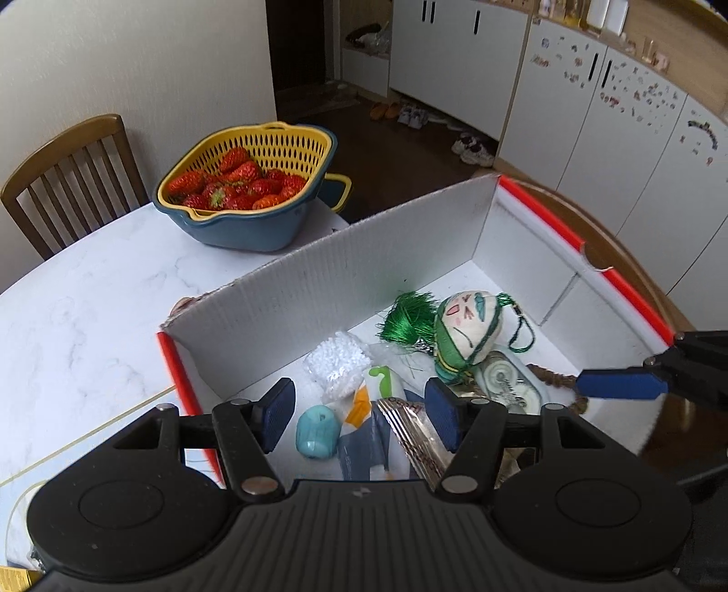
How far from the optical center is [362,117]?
2.158 metres

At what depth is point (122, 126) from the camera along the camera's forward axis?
67.1 centimetres

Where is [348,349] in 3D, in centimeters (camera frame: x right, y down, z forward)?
(-0.8, 3.4, 25.0)

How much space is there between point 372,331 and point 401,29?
89.78 inches

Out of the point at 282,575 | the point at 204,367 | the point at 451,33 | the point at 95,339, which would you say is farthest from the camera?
the point at 451,33

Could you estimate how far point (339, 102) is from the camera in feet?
7.483

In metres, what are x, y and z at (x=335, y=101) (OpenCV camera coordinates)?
(-0.192, -1.536, 2.271)

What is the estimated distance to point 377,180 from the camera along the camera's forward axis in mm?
1677

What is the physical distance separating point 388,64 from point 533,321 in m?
2.389

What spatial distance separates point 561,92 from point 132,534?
1.811m

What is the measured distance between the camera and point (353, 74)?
2323mm

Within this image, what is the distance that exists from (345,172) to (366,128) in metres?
0.583

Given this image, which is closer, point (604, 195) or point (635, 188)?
point (635, 188)

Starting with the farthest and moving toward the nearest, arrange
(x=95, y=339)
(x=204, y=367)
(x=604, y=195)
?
(x=604, y=195) → (x=95, y=339) → (x=204, y=367)

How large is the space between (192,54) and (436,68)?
4.969ft

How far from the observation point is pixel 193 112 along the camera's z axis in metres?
0.879

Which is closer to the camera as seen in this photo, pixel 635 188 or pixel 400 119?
pixel 635 188

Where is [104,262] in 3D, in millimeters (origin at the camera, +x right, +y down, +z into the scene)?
(-317, -51, 332)

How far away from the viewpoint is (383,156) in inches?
71.70

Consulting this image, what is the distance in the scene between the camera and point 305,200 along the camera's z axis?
0.278m

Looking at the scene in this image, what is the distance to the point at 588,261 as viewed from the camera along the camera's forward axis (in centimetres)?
21.6

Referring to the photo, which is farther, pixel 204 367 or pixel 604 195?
pixel 604 195

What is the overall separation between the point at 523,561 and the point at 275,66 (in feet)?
9.716
